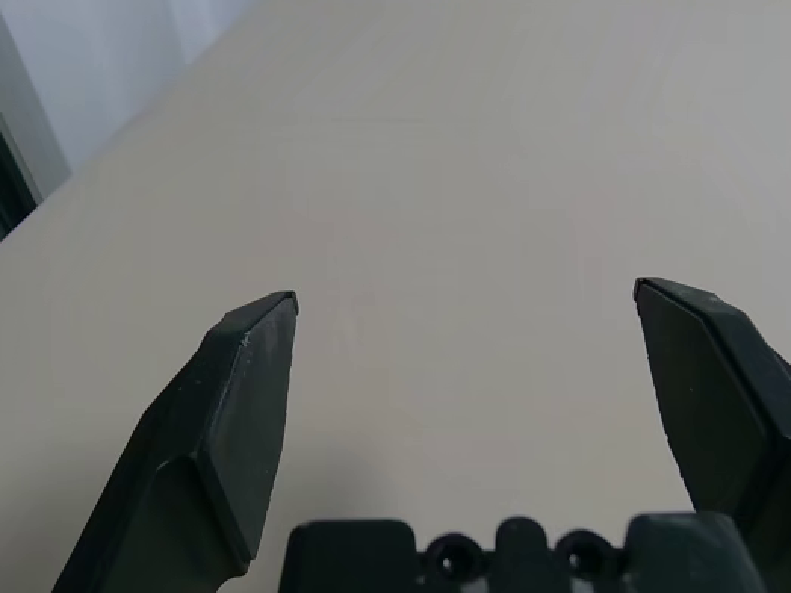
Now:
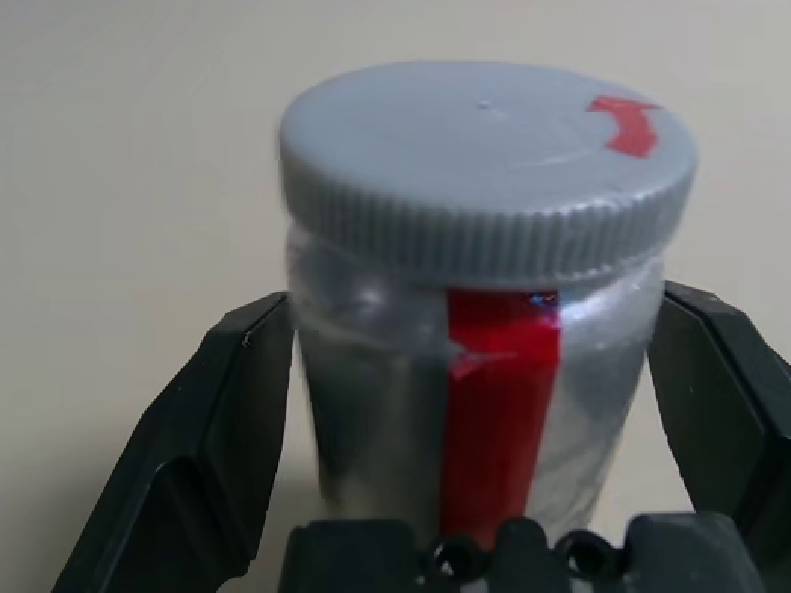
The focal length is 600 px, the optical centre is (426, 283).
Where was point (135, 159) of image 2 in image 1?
[518, 241]
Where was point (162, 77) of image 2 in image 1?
[509, 134]
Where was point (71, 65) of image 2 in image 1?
[423, 112]
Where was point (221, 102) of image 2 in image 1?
[575, 172]
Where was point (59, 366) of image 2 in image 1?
[534, 500]
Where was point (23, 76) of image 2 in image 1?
[387, 123]
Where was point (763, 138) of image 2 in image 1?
out of view
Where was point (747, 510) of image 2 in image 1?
on the gripper
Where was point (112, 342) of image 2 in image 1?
[572, 479]
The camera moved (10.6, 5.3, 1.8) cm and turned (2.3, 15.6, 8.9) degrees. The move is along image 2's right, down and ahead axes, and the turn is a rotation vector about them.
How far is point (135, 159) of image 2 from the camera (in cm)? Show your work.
In image 1: (518, 241)
Lens distortion: small
With the camera's turn undone = (518, 241) rotated by (-2.3, -15.6, -8.9) degrees = (348, 264)
Parallax in x = 348 − 135 = 213 px
Pixels from centre = 348 − 426 = -78 px
Depth = (focal length × move right − pixels from centre × move ahead) / parallax = (600 × 10.6 − (-78) × 1.8) / 213 = (6360 − (-140.4)) / 213 = 6500.4 / 213 = 30.5 cm
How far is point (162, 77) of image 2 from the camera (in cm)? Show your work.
In image 1: (509, 134)
Lens distortion: small
With the camera's turn undone = (509, 134) rotated by (-2.3, -15.6, -8.9) degrees = (323, 160)
Parallax in x = 323 − 162 = 161 px
Pixels from centre = 323 − 426 = -103 px
Depth = (focal length × move right − pixels from centre × move ahead) / parallax = (600 × 10.6 − (-103) × 1.8) / 161 = (6360 − (-185.4)) / 161 = 6545.4 / 161 = 40.7 cm
